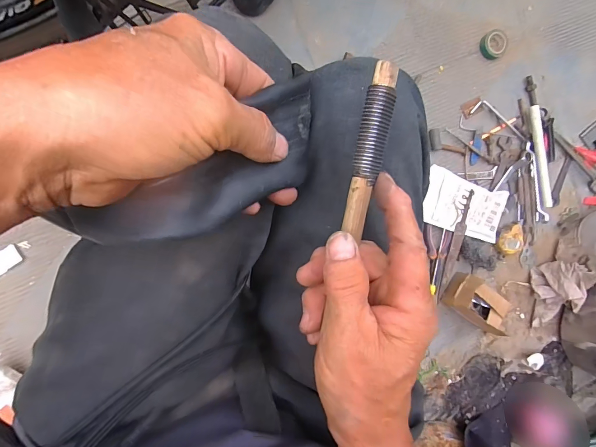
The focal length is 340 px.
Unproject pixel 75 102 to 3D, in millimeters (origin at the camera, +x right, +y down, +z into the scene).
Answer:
(-70, -38, 112)

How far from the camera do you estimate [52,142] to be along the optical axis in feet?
0.37

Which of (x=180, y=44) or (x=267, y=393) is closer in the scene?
(x=180, y=44)

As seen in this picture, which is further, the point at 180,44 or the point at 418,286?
the point at 418,286

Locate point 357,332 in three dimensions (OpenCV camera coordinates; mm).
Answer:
(31, 56, 170)

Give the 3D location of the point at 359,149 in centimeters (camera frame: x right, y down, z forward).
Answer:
(3.5, -4.2, 18.6)

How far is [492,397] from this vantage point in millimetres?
756

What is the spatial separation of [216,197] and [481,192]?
0.67 meters

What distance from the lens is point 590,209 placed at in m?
0.76

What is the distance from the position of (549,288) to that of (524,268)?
66mm

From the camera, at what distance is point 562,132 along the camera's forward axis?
73.0 centimetres

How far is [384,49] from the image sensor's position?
0.67 meters

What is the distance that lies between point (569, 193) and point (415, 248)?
2.693 feet

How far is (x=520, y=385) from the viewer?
778mm

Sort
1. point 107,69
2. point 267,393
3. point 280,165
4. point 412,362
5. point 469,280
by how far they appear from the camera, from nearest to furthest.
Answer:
point 107,69, point 412,362, point 280,165, point 267,393, point 469,280

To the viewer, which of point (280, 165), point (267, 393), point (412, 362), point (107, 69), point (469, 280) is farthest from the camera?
point (469, 280)

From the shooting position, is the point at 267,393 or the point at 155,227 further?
the point at 267,393

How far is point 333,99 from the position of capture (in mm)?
224

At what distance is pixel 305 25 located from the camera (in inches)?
26.21

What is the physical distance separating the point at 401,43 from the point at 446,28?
0.10 m

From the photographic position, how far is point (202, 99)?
0.13 meters

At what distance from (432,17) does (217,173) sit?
71.3cm

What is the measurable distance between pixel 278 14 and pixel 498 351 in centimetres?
89.0
